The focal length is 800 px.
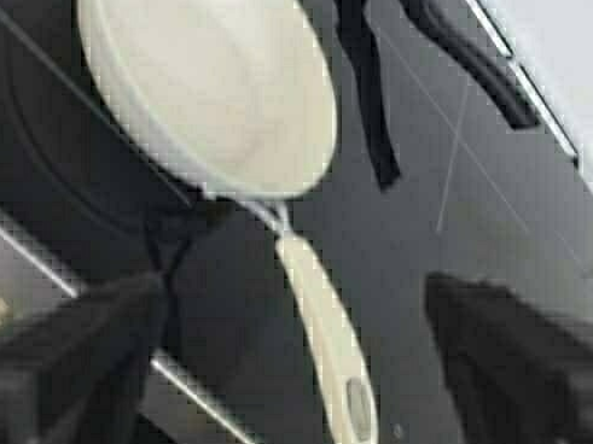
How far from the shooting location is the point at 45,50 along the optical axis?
1.249 ft

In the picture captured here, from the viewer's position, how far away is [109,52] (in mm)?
365

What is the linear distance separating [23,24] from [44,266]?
120mm

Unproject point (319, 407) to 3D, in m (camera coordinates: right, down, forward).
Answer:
(0.012, 0.096, 0.410)

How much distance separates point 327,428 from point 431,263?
18.9 centimetres

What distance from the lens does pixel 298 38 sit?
19.38 inches

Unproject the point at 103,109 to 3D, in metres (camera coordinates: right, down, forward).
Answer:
(-0.093, -0.054, 0.391)

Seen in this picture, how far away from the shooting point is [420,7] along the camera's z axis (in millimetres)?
651

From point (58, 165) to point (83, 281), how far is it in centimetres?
5.6

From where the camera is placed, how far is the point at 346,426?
34.2cm

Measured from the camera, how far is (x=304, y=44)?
1.612ft

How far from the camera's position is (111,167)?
0.38 meters

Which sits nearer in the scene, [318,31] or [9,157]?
[9,157]

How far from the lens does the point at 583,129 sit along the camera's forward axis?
3.198 ft

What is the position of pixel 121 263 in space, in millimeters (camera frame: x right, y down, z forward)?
(-78, 19, 359)

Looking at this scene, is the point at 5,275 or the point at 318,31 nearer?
the point at 5,275

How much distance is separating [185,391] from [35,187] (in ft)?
0.36

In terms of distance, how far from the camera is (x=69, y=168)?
1.194 feet

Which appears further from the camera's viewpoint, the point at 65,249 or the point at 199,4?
the point at 199,4

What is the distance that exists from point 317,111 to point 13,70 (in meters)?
0.18
